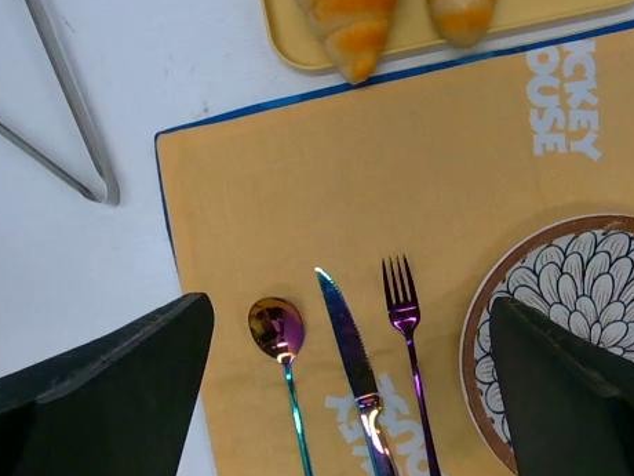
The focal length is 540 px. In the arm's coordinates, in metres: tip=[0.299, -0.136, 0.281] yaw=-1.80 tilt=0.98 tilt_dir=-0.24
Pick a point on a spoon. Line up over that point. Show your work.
Spoon: at (279, 333)
Going straight down, the gripper lands at: (361, 300)
Error right in the image ≈ -0.059 m
Error up in the image ≈ -0.023 m
Image right, in the arm's axes = (cos(yaw), sin(yaw)) = (cos(-1.80), sin(-1.80)) = (-0.227, -0.974)
Image up, in the arm's axes = (-sin(yaw), cos(yaw)) = (0.974, -0.227)
Move = error right × image right + error up × image up = -0.059 × (-0.227, -0.974) + (-0.023) × (0.974, -0.227) = (-0.009, 0.063) m
New position = tip + move = (0.299, -0.136) + (-0.009, 0.063) = (0.290, -0.073) m
Distance to move = √((-0.009)² + 0.063²) = 0.064 m
Lined up before moving (within 0.02 m)? 0.064 ≥ 0.02, so no
